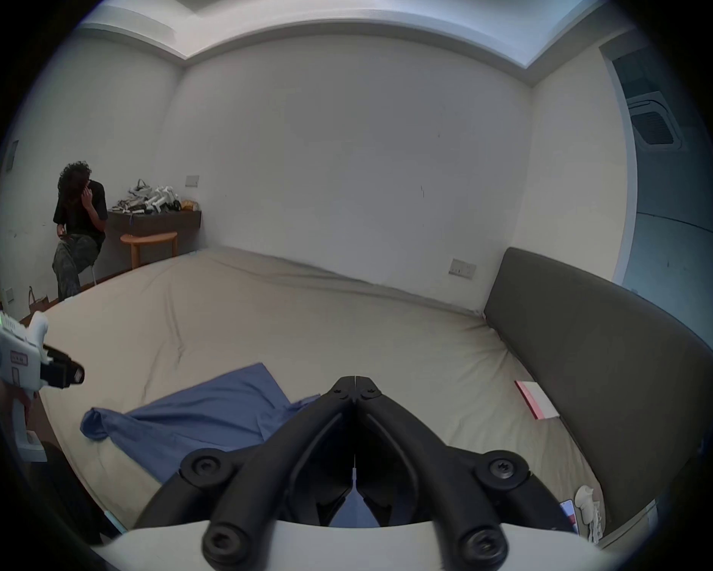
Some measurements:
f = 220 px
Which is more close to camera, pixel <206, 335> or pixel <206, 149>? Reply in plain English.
Pixel <206, 335> is in front.
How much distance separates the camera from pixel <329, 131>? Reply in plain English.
1.14m from the camera.
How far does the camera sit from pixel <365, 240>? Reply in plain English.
1.32m or so.
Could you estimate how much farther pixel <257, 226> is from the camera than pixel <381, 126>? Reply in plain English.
My estimate is 0.29m.
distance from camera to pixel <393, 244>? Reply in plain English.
Roughly 1.31m.
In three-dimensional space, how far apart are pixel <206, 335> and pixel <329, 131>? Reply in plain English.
About 1.31m.
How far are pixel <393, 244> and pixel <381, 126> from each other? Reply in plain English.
Somewhere around 0.76m.
